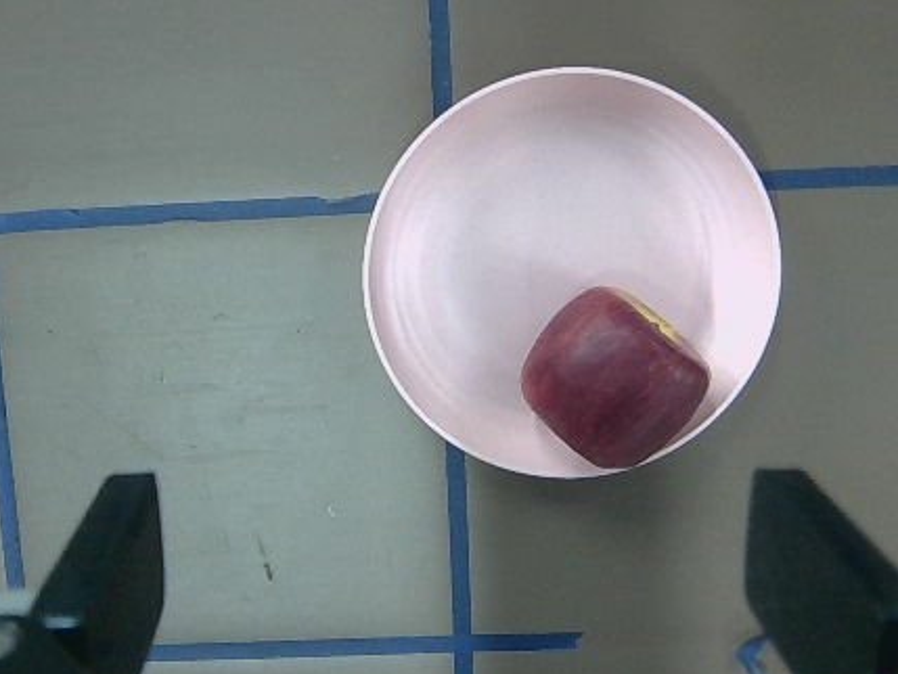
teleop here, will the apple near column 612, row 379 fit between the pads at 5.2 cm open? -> no
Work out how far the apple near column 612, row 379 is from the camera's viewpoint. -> 0.414 m
